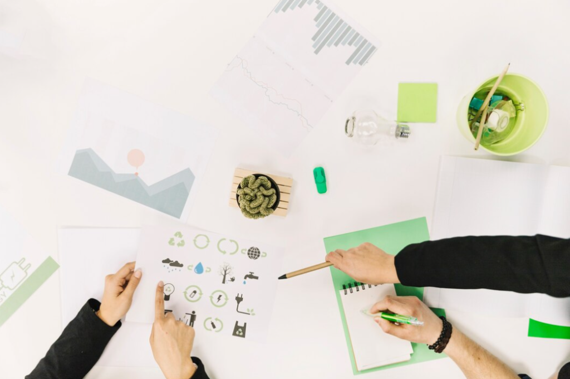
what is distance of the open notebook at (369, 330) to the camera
86.1 centimeters
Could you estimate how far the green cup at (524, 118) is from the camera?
80.6 centimeters
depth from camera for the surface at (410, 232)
86.4 centimeters
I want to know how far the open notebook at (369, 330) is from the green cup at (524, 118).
48.2 centimeters
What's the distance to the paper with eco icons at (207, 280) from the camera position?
87.4 centimeters
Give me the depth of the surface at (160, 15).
87.0 centimeters
